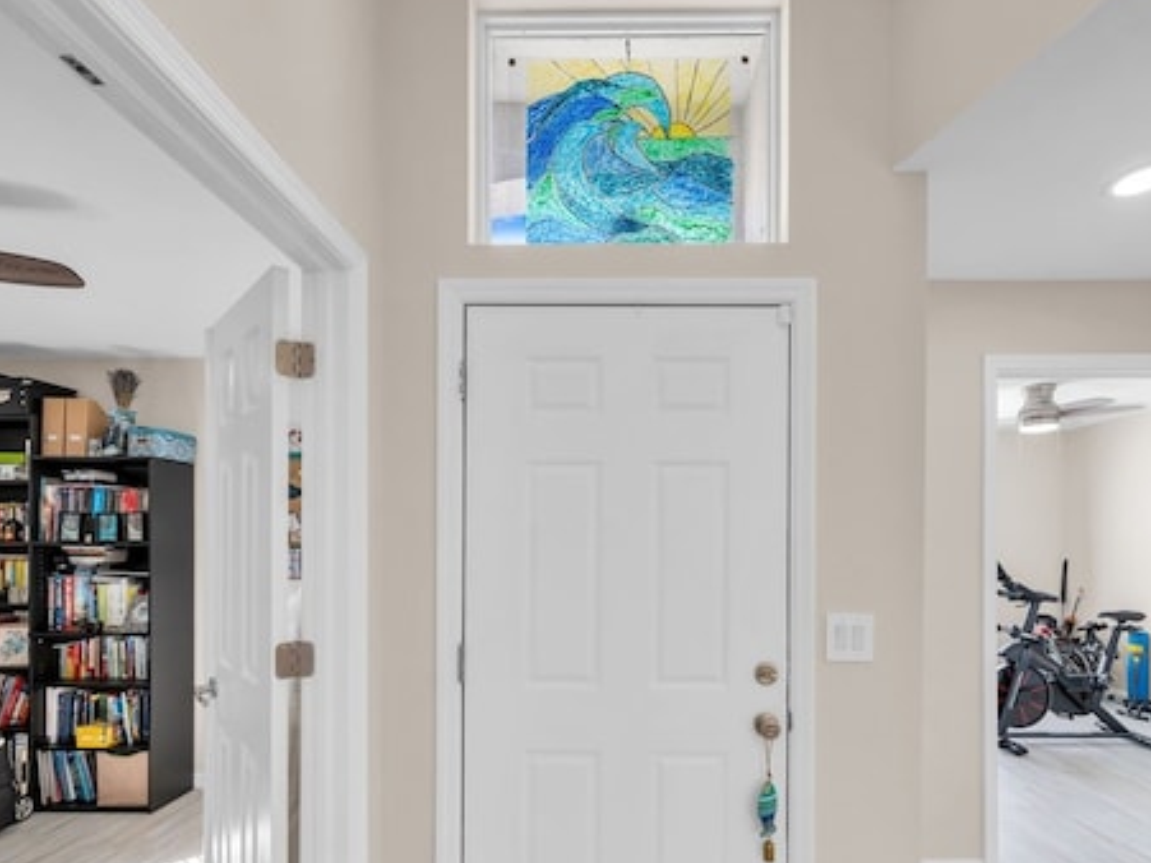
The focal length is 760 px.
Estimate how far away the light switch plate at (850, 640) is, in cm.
206.8
